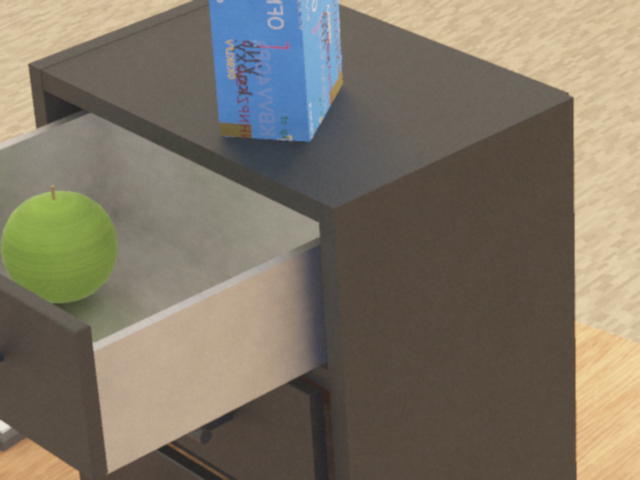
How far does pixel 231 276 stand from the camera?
1.735 m

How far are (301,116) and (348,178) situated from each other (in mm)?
67

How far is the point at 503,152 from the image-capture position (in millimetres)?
1642

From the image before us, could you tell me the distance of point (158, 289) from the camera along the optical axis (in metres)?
1.725

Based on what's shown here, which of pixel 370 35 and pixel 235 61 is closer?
pixel 235 61

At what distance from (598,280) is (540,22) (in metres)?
1.101

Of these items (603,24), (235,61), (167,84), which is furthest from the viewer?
(603,24)

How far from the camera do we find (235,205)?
5.571 feet

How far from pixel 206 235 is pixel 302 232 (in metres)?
0.116

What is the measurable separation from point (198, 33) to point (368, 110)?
0.632 ft

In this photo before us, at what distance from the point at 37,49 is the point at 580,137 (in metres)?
1.220

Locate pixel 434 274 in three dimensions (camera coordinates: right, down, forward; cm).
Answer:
(7.7, 2.3, 163.6)

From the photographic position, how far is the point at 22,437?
2.299 m

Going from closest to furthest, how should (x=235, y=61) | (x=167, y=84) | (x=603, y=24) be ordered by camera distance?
(x=235, y=61)
(x=167, y=84)
(x=603, y=24)

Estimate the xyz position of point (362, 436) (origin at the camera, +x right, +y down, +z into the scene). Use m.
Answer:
(0.029, 0.132, 1.641)

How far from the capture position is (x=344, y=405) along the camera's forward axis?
1620mm

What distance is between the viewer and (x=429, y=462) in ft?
5.573

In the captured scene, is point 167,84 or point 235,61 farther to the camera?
point 167,84

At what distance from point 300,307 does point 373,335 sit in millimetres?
55

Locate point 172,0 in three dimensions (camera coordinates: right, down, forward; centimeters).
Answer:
(-32.2, -52.3, 532.1)

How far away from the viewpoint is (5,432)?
2.291 m

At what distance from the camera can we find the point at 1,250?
170.0 cm

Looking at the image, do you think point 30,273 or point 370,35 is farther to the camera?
point 370,35
